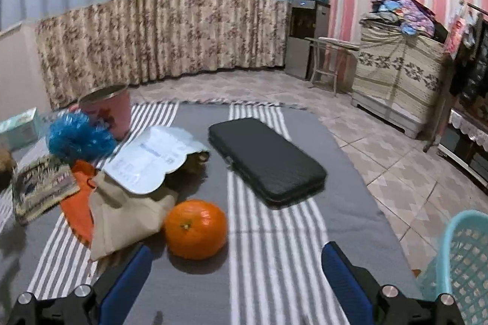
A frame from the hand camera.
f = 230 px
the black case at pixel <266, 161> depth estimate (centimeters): 25
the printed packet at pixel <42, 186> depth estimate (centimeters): 20
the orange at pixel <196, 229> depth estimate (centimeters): 15
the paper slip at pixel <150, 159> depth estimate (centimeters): 20
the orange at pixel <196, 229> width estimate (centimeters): 5
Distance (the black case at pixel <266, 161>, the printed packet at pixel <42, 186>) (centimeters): 27
